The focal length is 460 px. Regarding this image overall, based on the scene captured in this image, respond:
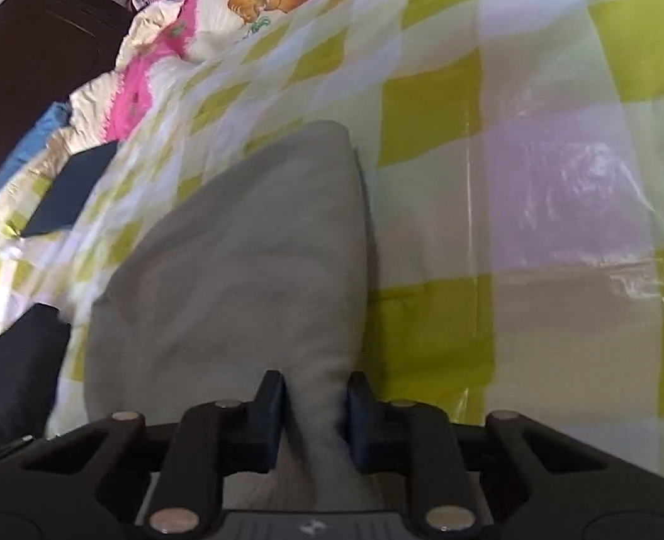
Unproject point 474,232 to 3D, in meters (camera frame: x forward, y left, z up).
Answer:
(0.157, -0.049, 0.013)

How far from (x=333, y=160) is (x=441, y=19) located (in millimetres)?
122

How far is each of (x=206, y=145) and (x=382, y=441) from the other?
31.4cm

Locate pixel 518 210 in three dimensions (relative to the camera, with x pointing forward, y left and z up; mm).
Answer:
(149, -63, 20)

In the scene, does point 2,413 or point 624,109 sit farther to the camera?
point 2,413

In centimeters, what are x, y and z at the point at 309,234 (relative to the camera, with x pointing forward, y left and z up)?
(16.7, 0.8, 1.3)

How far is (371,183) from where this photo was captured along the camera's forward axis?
0.642ft

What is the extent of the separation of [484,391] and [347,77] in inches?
8.14

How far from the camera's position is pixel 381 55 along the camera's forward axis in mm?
256

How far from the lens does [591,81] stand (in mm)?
145

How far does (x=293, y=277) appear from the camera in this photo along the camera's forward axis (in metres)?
0.16

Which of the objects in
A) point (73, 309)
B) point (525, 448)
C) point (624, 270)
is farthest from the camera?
point (73, 309)

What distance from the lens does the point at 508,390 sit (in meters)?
0.13

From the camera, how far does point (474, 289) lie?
15.0 cm

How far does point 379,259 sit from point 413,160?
48mm

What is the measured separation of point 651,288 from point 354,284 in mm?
96

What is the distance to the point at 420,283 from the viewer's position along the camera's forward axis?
0.532ft

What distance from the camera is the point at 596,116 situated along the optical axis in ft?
0.46

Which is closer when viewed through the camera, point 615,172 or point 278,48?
point 615,172

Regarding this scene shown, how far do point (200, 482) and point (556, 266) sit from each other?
11.7 centimetres

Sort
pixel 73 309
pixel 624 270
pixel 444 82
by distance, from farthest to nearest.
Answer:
pixel 73 309, pixel 444 82, pixel 624 270

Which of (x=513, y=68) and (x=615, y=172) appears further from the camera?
(x=513, y=68)

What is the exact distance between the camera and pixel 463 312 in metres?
0.15
